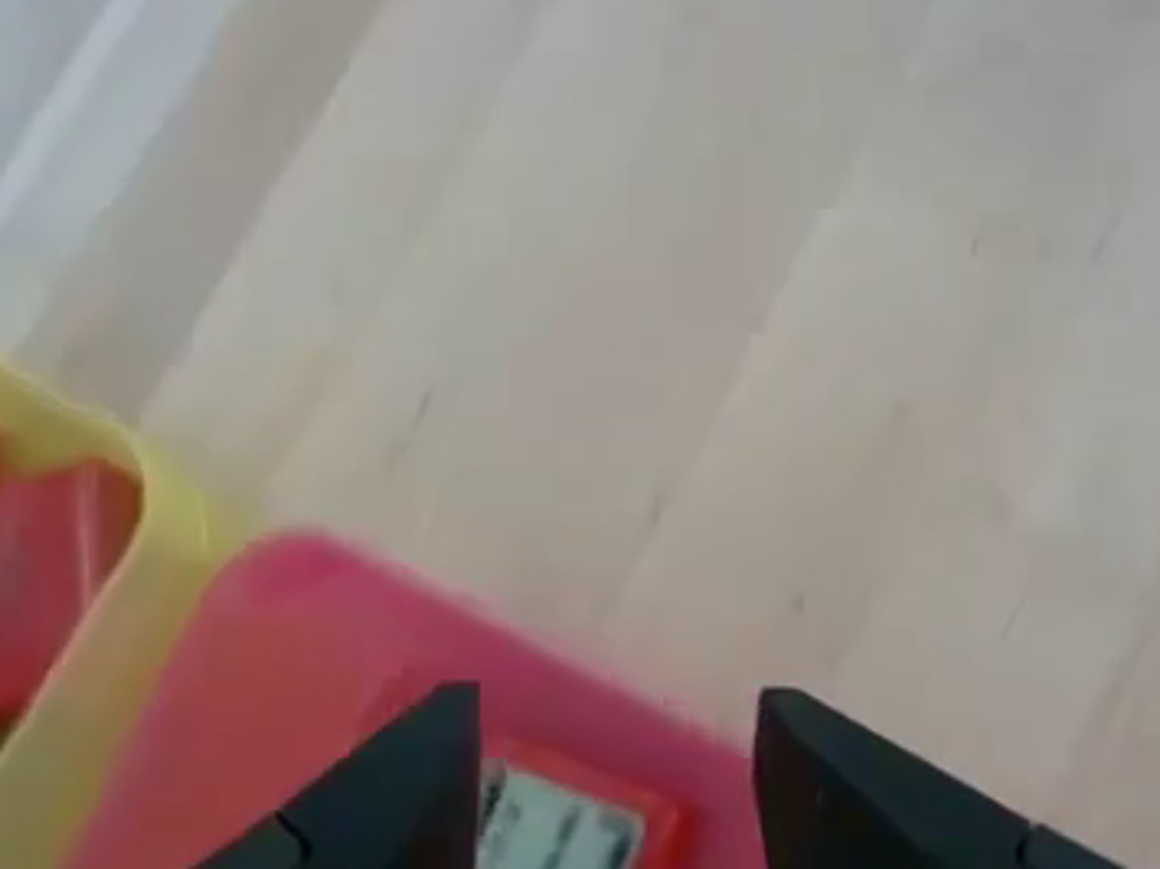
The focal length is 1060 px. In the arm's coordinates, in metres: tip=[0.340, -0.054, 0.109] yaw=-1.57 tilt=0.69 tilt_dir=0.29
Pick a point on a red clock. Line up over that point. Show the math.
Red clock: at (583, 834)
Going straight down, the gripper lands at: (697, 802)
Gap right in the image ~ -0.022 m
Gap up in the image ~ -0.007 m
Image right, in the arm's axes = (cos(yaw), sin(yaw)) = (cos(-1.57), sin(-1.57)) = (0.001, -1.000)
Image up, in the arm's axes = (-sin(yaw), cos(yaw)) = (1.000, 0.001)
Move = gap right * image right + gap up * image up = -0.022 * (0.001, -1.000) + (-0.007) * (1.000, 0.001) = (-0.007, 0.022) m
Target = tip + move = (0.340, -0.054) + (-0.007, 0.022) = (0.333, -0.032) m
Length of the move = sqrt((-0.007)**2 + 0.022**2) = 0.023 m
Already lined up (within 0.02 m)? 0.023 >= 0.02, so no
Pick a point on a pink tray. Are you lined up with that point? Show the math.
Pink tray: at (321, 638)
Going straight down, the gripper lands at: (697, 802)
Gap right in the image ~ -0.073 m
Gap up in the image ~ 0.032 m
Image right, in the arm's axes = (cos(yaw), sin(yaw)) = (cos(-1.57), sin(-1.57)) = (0.001, -1.000)
Image up, in the arm's axes = (-sin(yaw), cos(yaw)) = (1.000, 0.001)
Move = gap right * image right + gap up * image up = -0.073 * (0.001, -1.000) + 0.032 * (1.000, 0.001) = (0.032, 0.073) m
Target = tip + move = (0.340, -0.054) + (0.032, 0.073) = (0.372, 0.019) m
Length of the move = sqrt(0.032**2 + 0.073**2) = 0.080 m
Lined up (within 0.02 m)? 0.080 >= 0.02, so no
